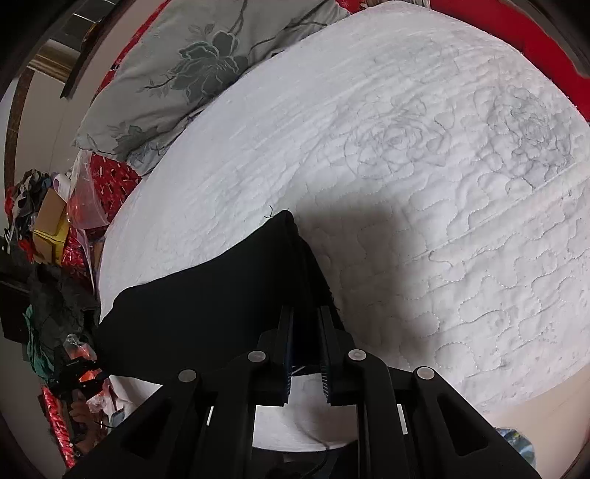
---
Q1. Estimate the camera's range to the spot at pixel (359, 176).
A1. 15.2 cm

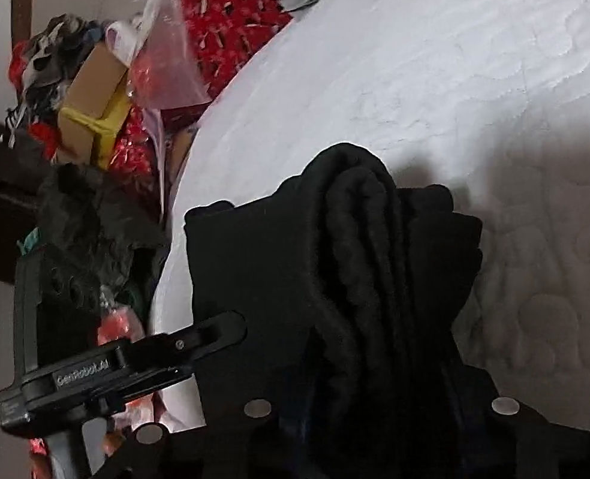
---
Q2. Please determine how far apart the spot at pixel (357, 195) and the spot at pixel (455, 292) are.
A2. 4.6 cm

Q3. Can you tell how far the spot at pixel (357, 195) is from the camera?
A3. 11.8 cm

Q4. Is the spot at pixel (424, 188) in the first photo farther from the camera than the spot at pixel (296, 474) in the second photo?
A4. Yes

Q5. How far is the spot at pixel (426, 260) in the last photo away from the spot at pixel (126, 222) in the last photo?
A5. 66.4 cm

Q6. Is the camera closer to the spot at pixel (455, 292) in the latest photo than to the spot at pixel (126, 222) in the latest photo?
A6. Yes

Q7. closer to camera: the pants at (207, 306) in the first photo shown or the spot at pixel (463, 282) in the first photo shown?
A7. The spot at pixel (463, 282) in the first photo shown

